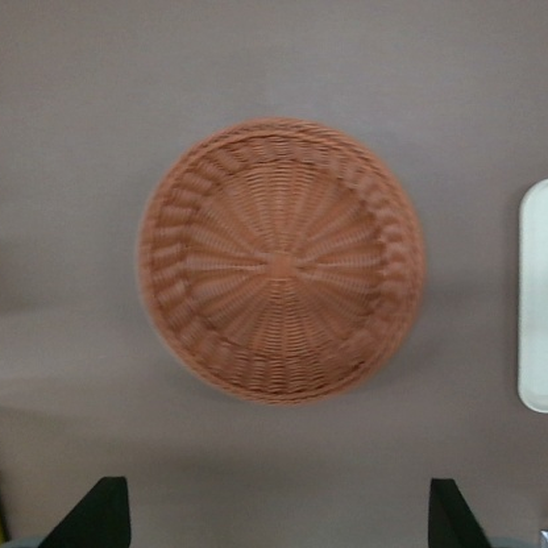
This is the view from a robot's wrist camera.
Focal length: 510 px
Give me the width of the reddish-brown wicker basket at pixel x=283, y=266, please.
Best guess: 288 mm.

Estimate how far from the lens the reddish-brown wicker basket at pixel x=283, y=266 is.
The camera is 559 mm from the reddish-brown wicker basket at pixel x=283, y=266.

